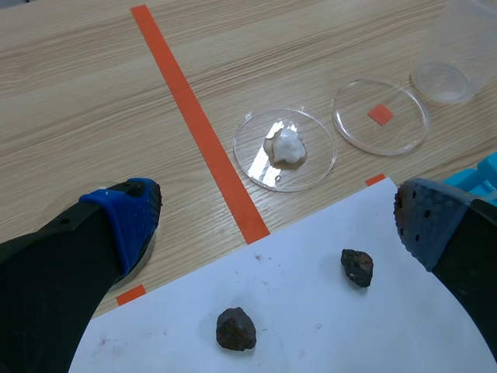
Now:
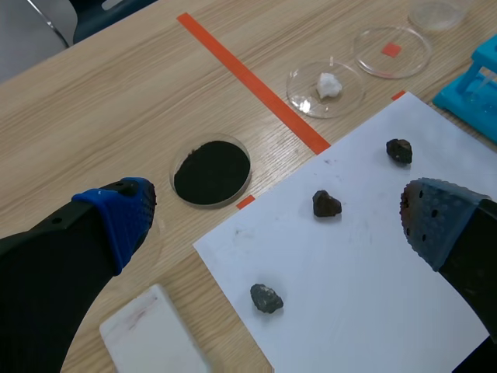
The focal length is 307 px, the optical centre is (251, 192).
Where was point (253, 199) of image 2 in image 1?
[143, 292]
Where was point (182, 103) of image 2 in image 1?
[96, 126]
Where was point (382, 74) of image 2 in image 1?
[362, 144]
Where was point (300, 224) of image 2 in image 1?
[194, 348]
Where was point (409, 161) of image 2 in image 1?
[366, 285]
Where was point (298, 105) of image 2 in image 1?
[244, 163]
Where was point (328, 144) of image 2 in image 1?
[267, 232]
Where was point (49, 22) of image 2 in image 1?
out of view
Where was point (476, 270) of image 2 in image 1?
on the gripper
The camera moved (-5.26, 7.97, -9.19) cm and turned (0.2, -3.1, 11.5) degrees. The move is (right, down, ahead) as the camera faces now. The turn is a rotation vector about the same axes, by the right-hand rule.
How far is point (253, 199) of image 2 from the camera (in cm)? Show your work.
Same point in image 1: (143, 292)
Lens distortion: small
Without the rotation = (143, 292) rotated by (-0.2, 3.1, -11.5) degrees = (183, 309)
Parallax in y = 309 − 199 = 110 px
Pixels from centre = 309 − 192 = 117 px
Depth = (focal length × move down − pixels from centre × move ahead) ÷ parallax = (307 × 7.97 − 117 × (-9.19)) ÷ 110 = (2446.79 − (-1075.23)) ÷ 110 = 3522.02 ÷ 110 = 32.0 cm
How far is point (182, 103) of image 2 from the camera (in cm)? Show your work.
Same point in image 1: (96, 126)
Lens distortion: small
Without the rotation = (96, 126) rotated by (-0.2, 3.1, -11.5) degrees = (107, 159)
Parallax in x = 107 − 182 = -75 px
Pixels from centre = 107 − 251 = -144 px
Depth = (focal length × move right − pixels from centre × move ahead) ÷ parallax = (307 × (-5.26) − (-144) × (-9.19)) ÷ (-75) = (-1614.82 − 1323.36) ÷ (-75) = -2938.18 ÷ (-75) = 39.2 cm
